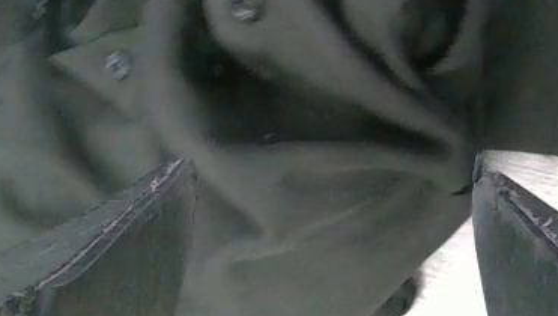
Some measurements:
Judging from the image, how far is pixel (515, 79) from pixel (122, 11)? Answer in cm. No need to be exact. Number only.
18
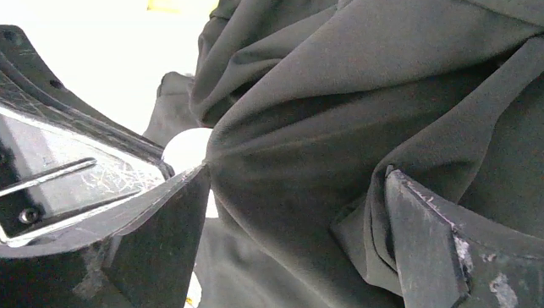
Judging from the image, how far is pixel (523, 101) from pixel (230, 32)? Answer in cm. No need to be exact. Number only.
21
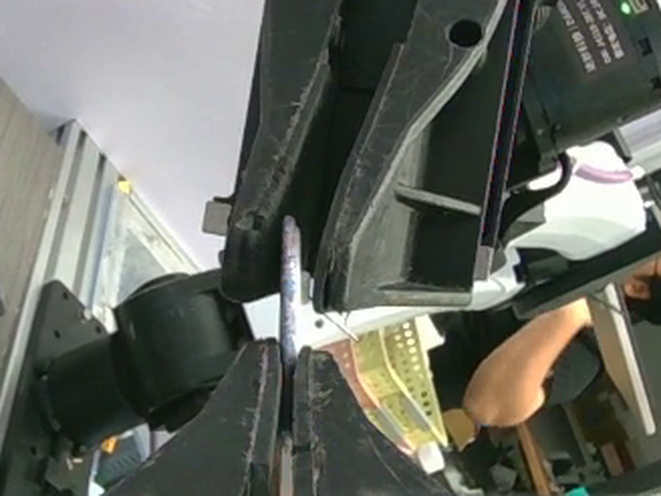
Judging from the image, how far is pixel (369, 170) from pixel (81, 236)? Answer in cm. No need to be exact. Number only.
57
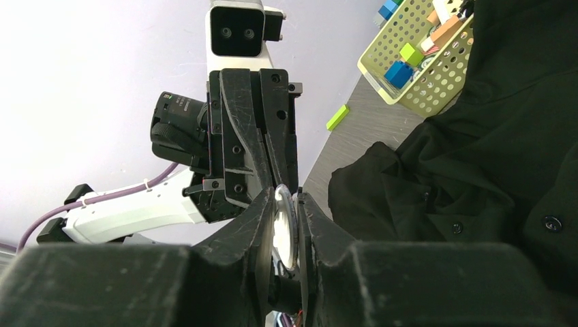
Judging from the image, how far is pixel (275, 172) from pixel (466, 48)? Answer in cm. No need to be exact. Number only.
38
